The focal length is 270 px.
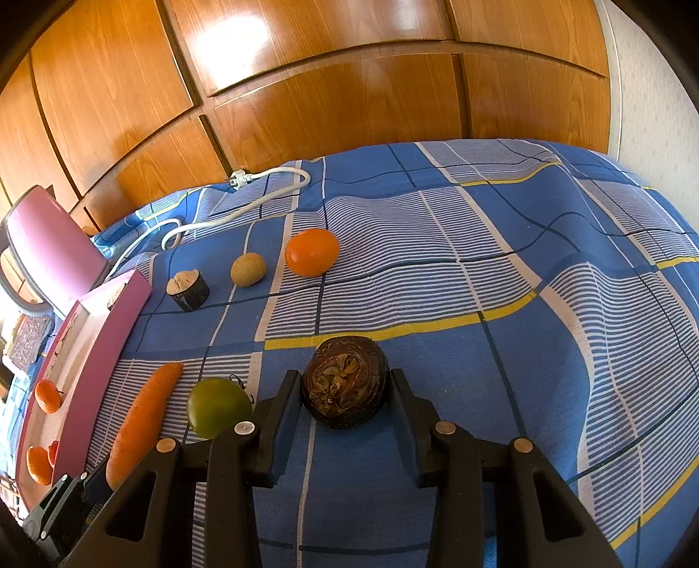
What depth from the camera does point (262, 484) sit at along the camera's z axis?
0.205 ft

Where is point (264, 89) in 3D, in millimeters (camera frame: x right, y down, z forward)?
(-115, -310, 283)

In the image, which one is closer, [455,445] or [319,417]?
[455,445]

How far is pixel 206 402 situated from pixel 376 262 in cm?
13.7

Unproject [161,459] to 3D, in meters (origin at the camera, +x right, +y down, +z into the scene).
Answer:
(-0.053, 0.045, 0.056)

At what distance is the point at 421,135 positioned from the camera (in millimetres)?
343

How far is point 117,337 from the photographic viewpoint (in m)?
0.180

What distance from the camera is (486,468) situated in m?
0.061

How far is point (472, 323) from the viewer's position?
0.133 meters

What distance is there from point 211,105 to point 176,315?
33.2 cm

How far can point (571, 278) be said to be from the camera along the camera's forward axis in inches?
4.37

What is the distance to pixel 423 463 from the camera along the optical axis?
6.5 centimetres

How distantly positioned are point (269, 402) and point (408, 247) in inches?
5.64

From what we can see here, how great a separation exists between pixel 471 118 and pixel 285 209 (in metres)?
0.328

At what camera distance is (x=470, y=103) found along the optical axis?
11.51 inches

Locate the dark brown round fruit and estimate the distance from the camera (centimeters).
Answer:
(345,387), 10.3 centimeters

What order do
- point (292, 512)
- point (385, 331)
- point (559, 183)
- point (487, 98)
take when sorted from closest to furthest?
point (292, 512) < point (385, 331) < point (559, 183) < point (487, 98)

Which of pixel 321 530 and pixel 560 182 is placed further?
pixel 560 182
